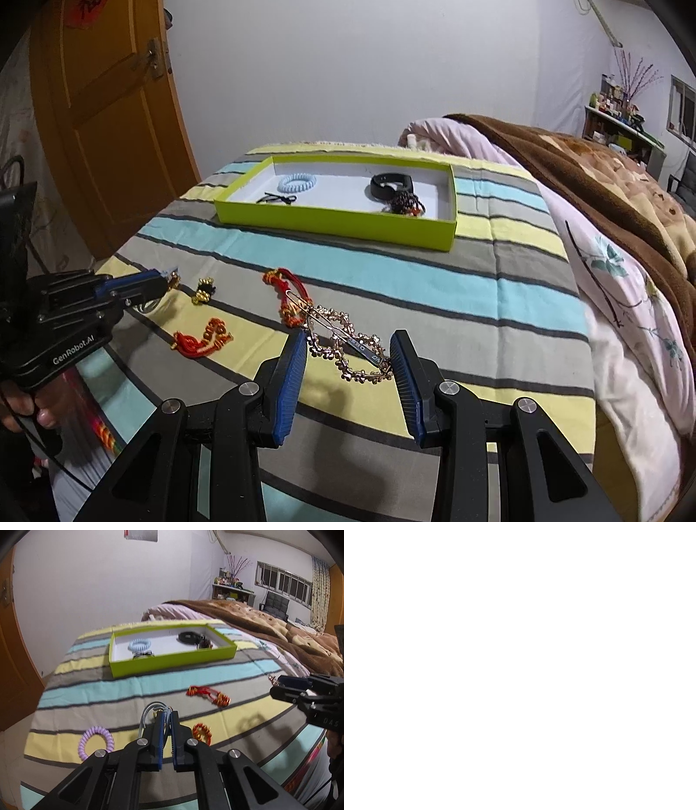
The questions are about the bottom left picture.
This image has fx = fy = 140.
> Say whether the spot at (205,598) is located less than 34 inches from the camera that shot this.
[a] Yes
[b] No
[b]
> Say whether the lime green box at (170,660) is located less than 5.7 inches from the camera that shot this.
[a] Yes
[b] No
[b]
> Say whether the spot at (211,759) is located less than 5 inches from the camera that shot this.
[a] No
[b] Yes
[b]
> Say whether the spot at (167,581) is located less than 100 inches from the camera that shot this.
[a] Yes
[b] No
[a]
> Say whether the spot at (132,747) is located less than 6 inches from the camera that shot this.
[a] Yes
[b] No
[a]
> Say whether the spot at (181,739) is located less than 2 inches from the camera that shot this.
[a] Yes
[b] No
[b]
